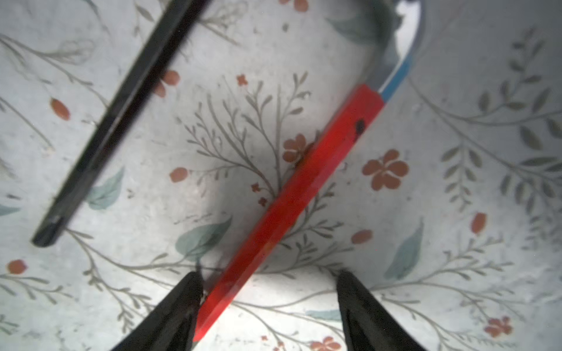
> In the frame, which way do you look from the black hex key at pixel (116, 122) to find the red-sleeved hex key at pixel (297, 187): down or up?
a. up
b. down
b.
> Should the black hex key at pixel (116, 122) go left or right if it is to be horizontally centred in this photo?
a. right
b. left
a.
> The red-sleeved hex key at pixel (297, 187) is where the black hex key at pixel (116, 122) has to end up. Which way does it move, left or right?
a. left
b. right
b.
